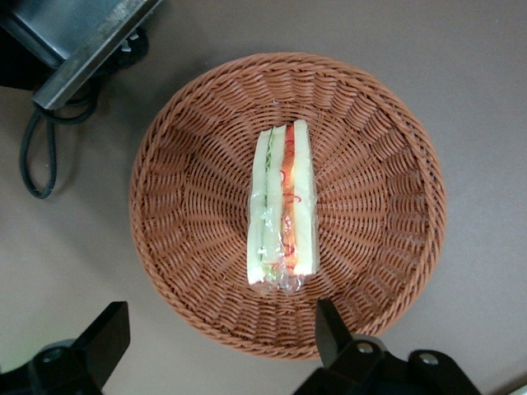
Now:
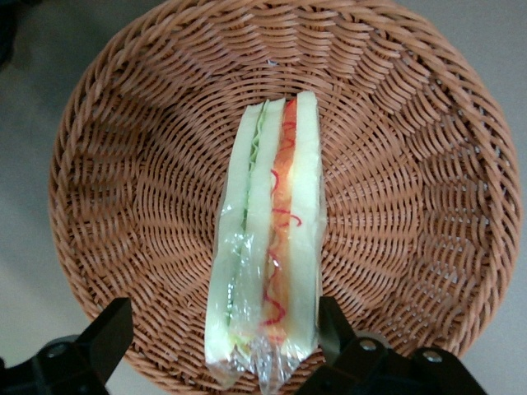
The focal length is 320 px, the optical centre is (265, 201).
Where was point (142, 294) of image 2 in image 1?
[190, 271]
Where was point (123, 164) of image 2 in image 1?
[175, 176]
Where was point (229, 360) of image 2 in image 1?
[262, 281]
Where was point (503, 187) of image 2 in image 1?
[430, 173]
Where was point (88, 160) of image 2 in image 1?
[155, 174]
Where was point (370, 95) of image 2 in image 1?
[344, 118]
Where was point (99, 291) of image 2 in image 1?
[162, 267]
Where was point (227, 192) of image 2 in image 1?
[253, 186]
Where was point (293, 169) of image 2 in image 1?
[294, 168]
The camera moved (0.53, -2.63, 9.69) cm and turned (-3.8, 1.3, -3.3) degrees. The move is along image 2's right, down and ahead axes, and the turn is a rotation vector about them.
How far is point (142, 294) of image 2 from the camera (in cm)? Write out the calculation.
Same point in image 1: (190, 271)
Lens distortion: small
Corrected for the turn = (190, 271) rotated by (3.8, -1.3, 3.3) degrees = (180, 245)
Shift in y = 245 - 294 = -49 px
Pixels from centre = 245 - 201 = 44 px
Depth = (focal length * move down - pixels from centre * move ahead) / shift = (320 * (-2.63) - 44 * 9.69) / (-49) = (-841.6 - 426.36) / (-49) = -1267.96 / (-49) = 25.9 cm
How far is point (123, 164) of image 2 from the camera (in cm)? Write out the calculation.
Same point in image 1: (175, 176)
Lens distortion: small
Corrected for the turn = (175, 176) rotated by (3.8, -1.3, 3.3) degrees = (169, 149)
Shift in x = 169 - 123 = 46 px
Pixels from centre = 169 - 265 = -96 px
Depth = (focal length * move right - pixels from centre * move ahead) / shift = (320 * 0.53 - (-96) * 9.69) / 46 = (169.6 - (-930.24)) / 46 = 1099.84 / 46 = 23.9 cm
